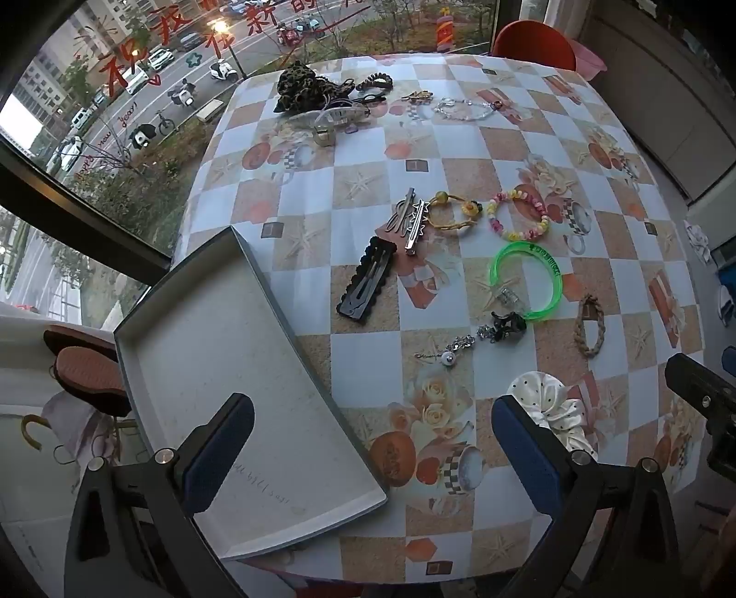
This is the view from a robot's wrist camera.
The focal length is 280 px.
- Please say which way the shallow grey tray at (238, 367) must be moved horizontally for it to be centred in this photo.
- right
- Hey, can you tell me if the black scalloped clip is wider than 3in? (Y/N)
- N
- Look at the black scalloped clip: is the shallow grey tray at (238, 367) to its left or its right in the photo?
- left
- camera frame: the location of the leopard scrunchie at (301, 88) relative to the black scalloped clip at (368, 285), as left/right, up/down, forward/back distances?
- 3.9in left, then 12.0in up, then 1.9in forward
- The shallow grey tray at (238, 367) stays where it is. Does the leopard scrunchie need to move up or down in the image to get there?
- down
